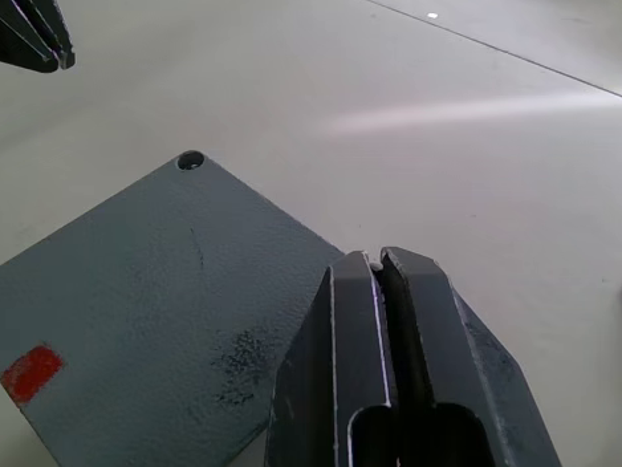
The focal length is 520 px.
For this image, determine the depth of the spot at 207,364. Measure in inches. Answer in a sentence. It's about 4.1 inches away.
Tell me how far into the scene the spot at 527,293 sits, measured from the camera. Measure in inches. Tell me briefly. Estimated at 6.9 inches.
The spot at 517,388 closer than 1.1 inches to the lens? Answer yes or no. no
Range to the spot at 492,3? Measure in inches. Tell me briefly. Roughly 12.1 inches.
